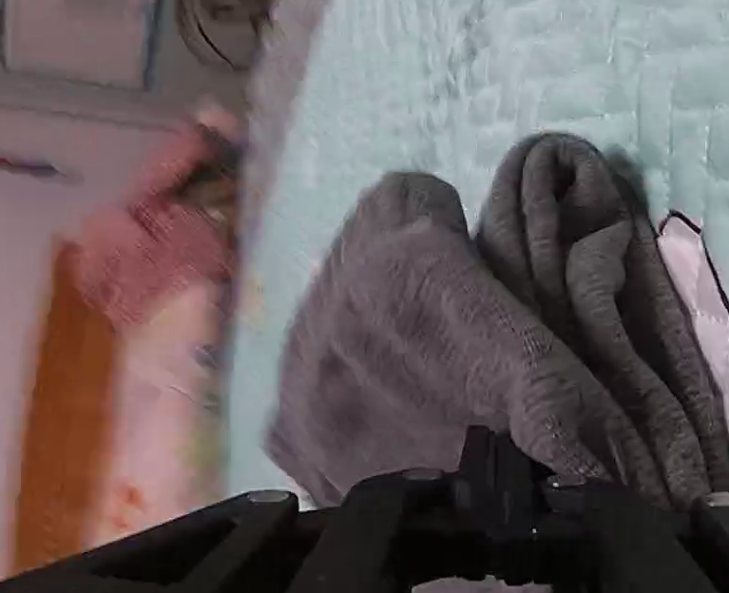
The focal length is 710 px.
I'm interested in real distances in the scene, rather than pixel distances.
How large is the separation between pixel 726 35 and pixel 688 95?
0.070 feet

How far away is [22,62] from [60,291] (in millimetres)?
1149

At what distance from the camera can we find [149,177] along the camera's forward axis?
1566 mm

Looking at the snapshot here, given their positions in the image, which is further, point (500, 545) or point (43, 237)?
point (43, 237)

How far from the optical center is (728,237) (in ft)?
0.518

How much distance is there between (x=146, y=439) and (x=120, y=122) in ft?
5.954

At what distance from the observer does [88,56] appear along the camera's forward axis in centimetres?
249.5

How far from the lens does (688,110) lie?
18.0 centimetres

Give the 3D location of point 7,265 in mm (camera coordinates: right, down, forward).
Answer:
(-1175, -88, 2095)

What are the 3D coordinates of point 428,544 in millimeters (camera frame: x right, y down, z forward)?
(8, 34, 93)

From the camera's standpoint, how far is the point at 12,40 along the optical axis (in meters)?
2.398

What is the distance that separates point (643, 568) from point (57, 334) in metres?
2.017

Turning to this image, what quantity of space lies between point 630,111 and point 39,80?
284.6 centimetres

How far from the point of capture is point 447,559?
94 millimetres

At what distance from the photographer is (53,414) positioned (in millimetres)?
1736

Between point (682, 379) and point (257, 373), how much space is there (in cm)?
85.0

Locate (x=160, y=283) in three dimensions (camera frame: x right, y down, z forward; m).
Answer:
(-0.434, -0.025, 1.454)

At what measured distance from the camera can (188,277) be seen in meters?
1.428

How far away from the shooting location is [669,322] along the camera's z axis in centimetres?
16.7
